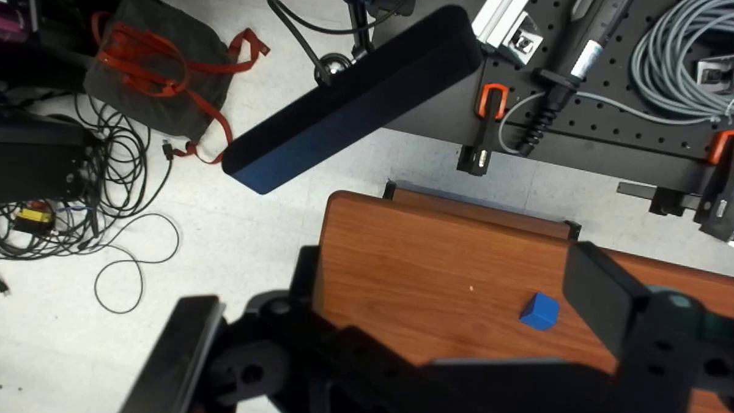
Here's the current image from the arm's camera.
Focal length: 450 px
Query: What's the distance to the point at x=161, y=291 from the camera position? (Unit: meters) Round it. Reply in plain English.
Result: Approximately 1.4 meters.
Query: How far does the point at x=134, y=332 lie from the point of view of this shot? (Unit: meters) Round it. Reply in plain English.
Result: About 1.5 meters from the camera.
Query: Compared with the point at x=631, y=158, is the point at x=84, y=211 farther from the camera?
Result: yep
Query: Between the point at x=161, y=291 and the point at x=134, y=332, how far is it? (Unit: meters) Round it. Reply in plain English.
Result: They're about 0.2 meters apart.
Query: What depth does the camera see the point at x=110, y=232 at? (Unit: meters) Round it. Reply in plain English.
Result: Maybe 1.4 meters.
